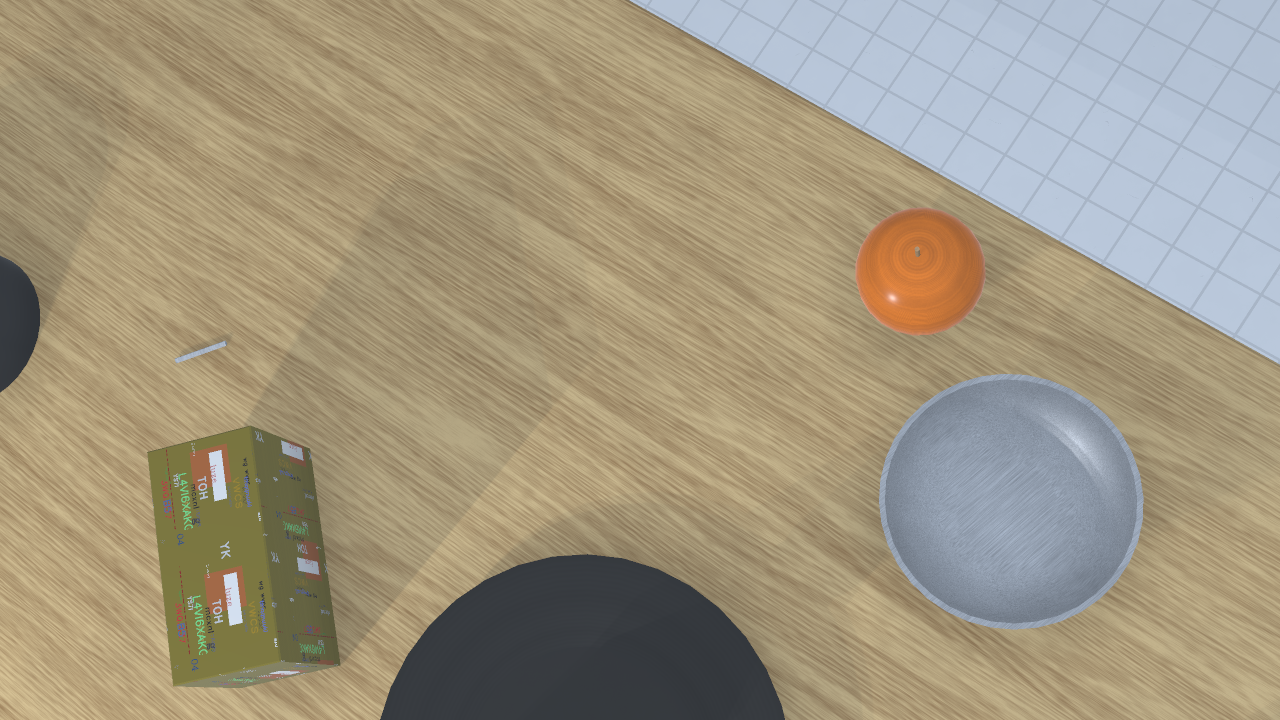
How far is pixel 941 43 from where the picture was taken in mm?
1839

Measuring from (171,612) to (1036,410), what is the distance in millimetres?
477

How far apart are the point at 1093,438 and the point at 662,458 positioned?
0.235m

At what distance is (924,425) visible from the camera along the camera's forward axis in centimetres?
78.5

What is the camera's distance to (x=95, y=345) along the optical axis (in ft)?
3.096

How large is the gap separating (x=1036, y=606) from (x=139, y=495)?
21.03 inches

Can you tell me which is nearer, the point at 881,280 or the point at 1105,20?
the point at 881,280

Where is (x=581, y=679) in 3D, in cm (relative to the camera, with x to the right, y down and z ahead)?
(-3.2, 17.7, 82.5)

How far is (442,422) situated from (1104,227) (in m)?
1.105

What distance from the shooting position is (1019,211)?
69.71 inches

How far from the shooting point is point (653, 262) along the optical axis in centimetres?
87.5

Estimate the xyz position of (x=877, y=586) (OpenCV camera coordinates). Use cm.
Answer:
(12.9, 12.3, 80.5)

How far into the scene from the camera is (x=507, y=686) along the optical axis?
0.833 metres

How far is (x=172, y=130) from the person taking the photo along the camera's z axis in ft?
3.172

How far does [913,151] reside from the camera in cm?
181.6

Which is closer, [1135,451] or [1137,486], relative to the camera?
[1137,486]

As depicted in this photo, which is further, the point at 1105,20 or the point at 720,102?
the point at 1105,20
